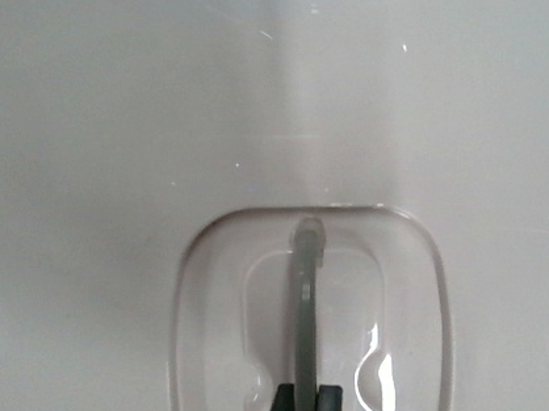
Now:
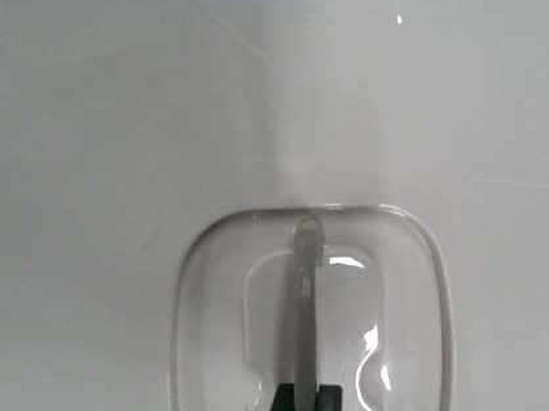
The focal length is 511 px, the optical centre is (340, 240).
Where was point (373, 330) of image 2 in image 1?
moved
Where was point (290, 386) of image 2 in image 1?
on the gripper
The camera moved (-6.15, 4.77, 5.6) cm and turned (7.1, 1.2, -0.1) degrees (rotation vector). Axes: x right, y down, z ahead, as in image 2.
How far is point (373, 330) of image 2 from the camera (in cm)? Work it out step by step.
Match in image 1: it moved, so can't triangulate
Depth ~ 18.7 cm
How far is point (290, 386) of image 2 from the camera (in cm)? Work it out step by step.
Match in image 1: it moves with the camera, so can't triangulate
Depth ~ 15.9 cm
